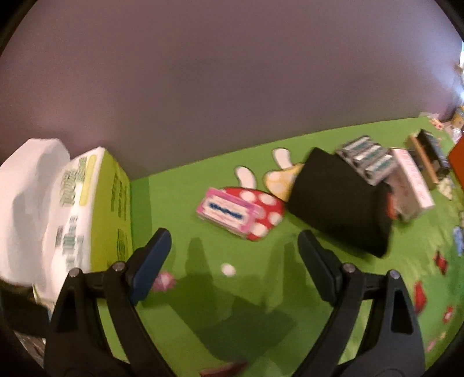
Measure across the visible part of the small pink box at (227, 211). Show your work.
Real size: about 2.9 cm
Edges: (221, 225), (234, 196)
Size in the image = sqrt((234 - 221)^2 + (225 - 196)^2) = 32 px
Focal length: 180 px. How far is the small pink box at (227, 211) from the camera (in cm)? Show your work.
Depth = focal length * real size / size in the image = 180 * 2.9 / 32 = 16.3 cm
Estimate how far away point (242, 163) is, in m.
0.21
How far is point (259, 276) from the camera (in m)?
0.14
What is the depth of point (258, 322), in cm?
11.2
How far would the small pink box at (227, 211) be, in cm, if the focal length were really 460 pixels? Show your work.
Depth = focal length * real size / size in the image = 460 * 2.9 / 32 = 41.7 cm
